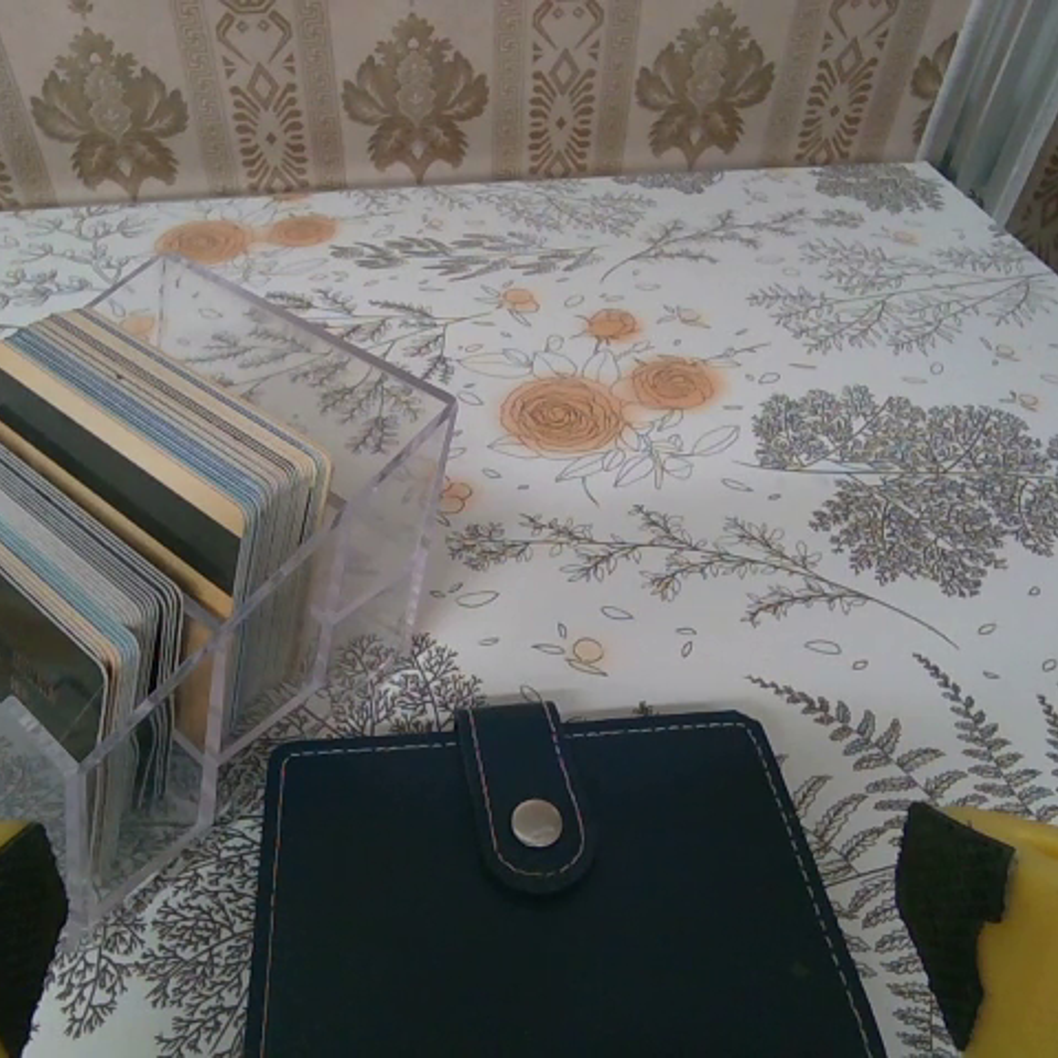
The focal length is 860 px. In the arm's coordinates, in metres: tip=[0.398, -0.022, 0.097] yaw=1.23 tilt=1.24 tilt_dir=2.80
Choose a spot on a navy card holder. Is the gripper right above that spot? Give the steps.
Navy card holder: pixel (519, 882)
Going straight down, the gripper lands at: (483, 1039)
Error right in the picture ~ 0.007 m
Error up in the picture ~ 0.024 m
Picture right, in the arm's axes = (cos(yaw), sin(yaw)) = (cos(1.23), sin(1.23)) = (0.334, 0.942)
Picture up, in the arm's axes = (-sin(yaw), cos(yaw)) = (-0.942, 0.334)
Move = error right * picture right + error up * picture up = 0.007 * (0.334, 0.942) + 0.024 * (-0.942, 0.334) = (-0.020, 0.015) m
New position = tip + move = (0.398, -0.022) + (-0.020, 0.015) = (0.378, -0.007) m
Length of the move = sqrt((-0.020)**2 + 0.015**2) = 0.025 m
Lined up (within 0.02 m)? 0.025 >= 0.02, so no
